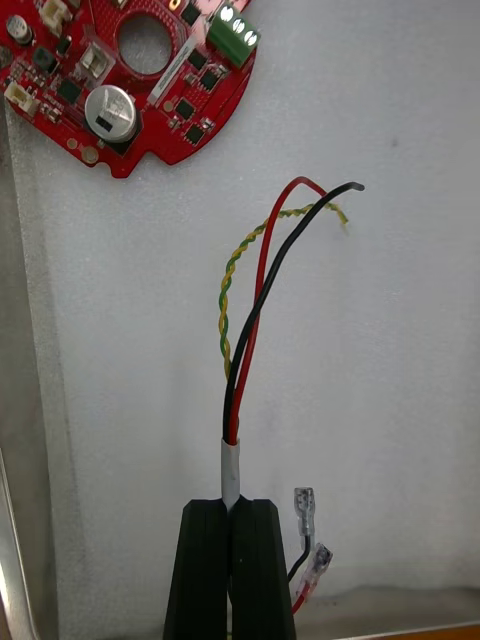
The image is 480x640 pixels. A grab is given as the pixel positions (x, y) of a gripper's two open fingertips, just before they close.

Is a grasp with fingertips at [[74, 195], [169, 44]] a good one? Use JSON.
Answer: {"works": true}

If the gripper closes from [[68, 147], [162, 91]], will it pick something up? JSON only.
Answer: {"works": true}

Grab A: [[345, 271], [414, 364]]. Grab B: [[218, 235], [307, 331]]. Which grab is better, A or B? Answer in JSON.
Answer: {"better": "B", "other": "misses"}

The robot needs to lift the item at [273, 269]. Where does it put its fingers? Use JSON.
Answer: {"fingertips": [[235, 264], [286, 310]]}

